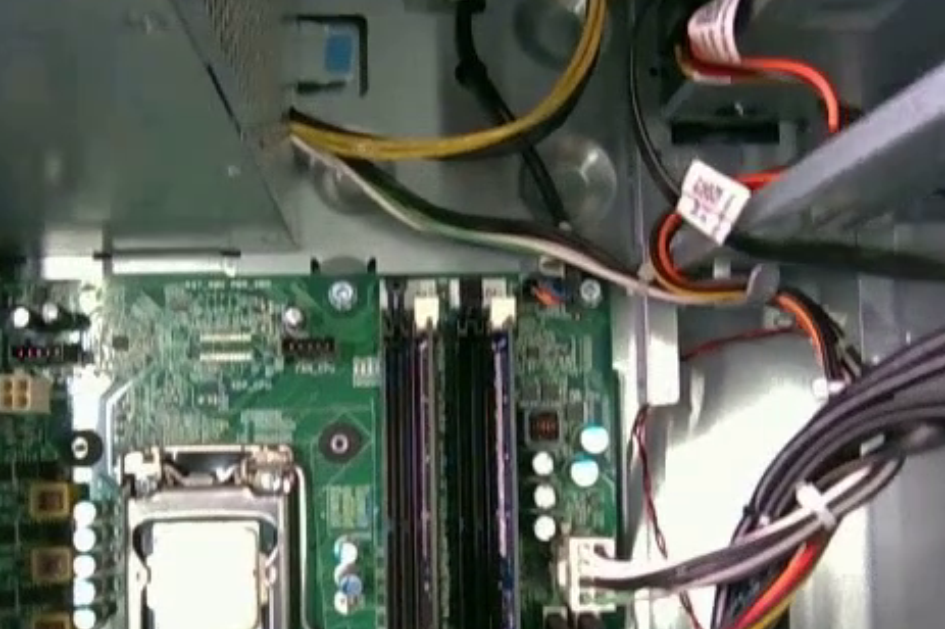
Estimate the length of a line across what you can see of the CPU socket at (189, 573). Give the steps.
Physical size ≈ 4.6 cm
Endpoints: (127, 575), (291, 571)
Size in the image = √((291 - 127)² + (575 - 571)²) = 164 px
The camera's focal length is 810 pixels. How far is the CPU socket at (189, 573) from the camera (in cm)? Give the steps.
Depth = focal length · physical size / size in the image = 810 · 4.6 / 164 = 22.7 cm
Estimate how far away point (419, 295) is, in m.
0.24
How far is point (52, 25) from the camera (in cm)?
11.0
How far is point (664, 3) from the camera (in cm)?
24.0
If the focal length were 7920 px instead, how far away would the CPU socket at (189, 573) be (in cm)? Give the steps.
Depth = focal length · physical size / size in the image = 7920 · 4.6 / 164 = 222.1 cm
